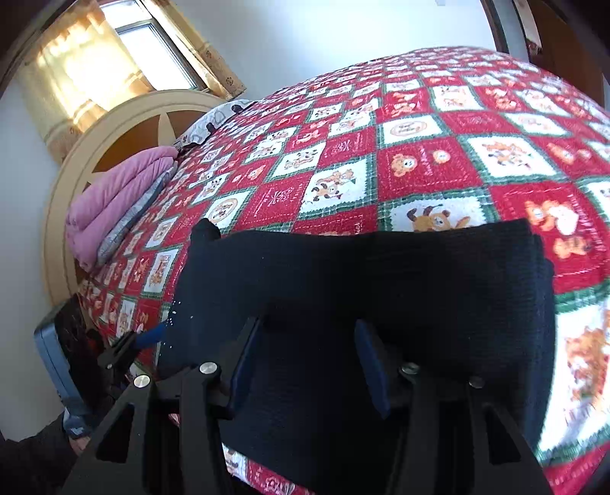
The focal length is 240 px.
the spot at (289, 160) depth from viewpoint - 343 millimeters
Distance (the spot at (475, 289), the spot at (289, 160)) - 322 millimeters
distant one of the spot at (191, 312), the spot at (373, 66) - The spot at (373, 66)
